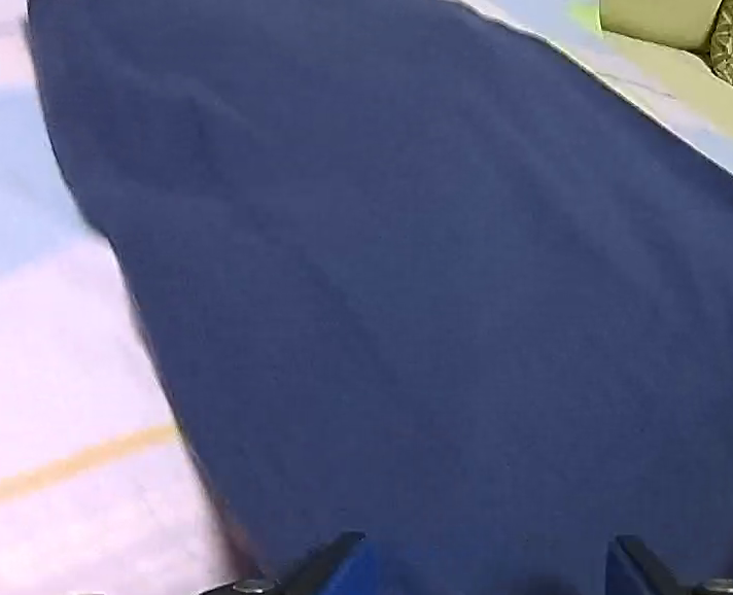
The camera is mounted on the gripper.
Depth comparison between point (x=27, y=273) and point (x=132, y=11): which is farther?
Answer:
Point (x=132, y=11).
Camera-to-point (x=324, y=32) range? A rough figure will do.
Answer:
438 mm.
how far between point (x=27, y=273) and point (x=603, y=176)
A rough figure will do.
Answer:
320 mm.
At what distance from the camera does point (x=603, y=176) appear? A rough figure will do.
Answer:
430 mm.
